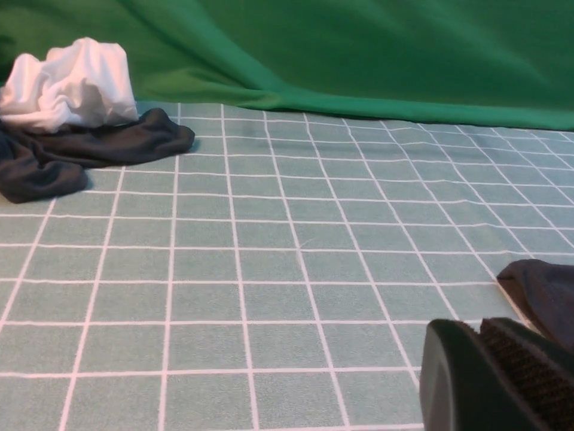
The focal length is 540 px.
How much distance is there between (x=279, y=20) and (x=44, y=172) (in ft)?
1.06

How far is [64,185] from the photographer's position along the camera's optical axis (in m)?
0.43

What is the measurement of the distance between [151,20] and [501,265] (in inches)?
17.19

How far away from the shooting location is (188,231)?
0.41 metres

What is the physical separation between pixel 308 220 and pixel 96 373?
21.8 centimetres

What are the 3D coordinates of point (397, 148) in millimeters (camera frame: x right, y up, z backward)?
(121, 73, -596)

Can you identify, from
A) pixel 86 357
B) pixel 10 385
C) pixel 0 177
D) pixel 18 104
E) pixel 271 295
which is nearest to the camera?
pixel 10 385

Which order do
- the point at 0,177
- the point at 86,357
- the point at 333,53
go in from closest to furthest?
the point at 86,357 → the point at 0,177 → the point at 333,53

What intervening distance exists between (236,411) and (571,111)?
0.63m

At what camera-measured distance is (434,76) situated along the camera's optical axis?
2.186ft

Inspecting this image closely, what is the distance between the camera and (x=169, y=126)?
52.1cm

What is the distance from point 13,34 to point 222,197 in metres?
0.33

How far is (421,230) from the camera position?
1.512 ft

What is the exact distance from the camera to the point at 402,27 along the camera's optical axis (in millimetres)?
630

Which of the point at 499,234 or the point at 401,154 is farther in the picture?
the point at 401,154

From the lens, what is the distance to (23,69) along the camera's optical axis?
1.522 ft

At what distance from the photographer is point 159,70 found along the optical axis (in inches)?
24.57

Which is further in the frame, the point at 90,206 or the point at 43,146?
the point at 43,146

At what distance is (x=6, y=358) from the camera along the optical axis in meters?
0.29

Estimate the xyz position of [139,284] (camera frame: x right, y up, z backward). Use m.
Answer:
(-0.098, -0.046, -0.354)

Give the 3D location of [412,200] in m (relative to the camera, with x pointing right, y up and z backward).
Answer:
(0.116, 0.014, -0.505)

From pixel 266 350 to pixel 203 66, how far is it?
1.335 feet

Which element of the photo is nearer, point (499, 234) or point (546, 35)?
point (499, 234)
